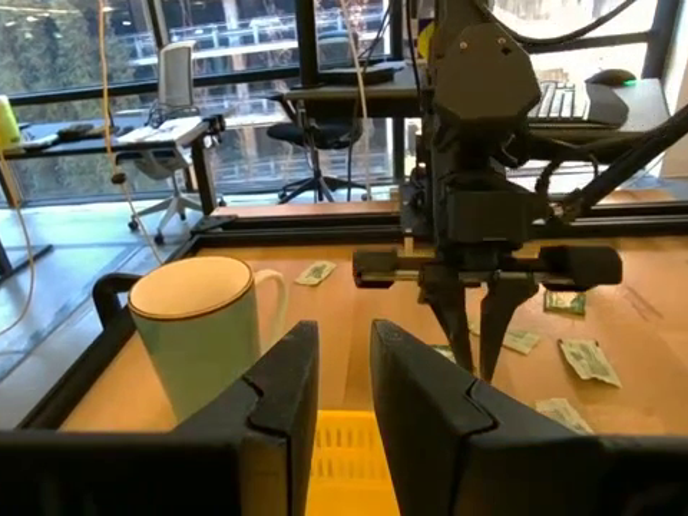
Question: what depth is pixel <380, 287> at
Measure in mm.
Answer: I'd estimate 374 mm.

Question: Which would the camera see as farther away: pixel <470, 392> or pixel <32, 65>?
Answer: Pixel <32, 65>, it's more distant.

Question: Say the depth of pixel <156, 113>. Measure in mm.
Answer: It's 2134 mm away.

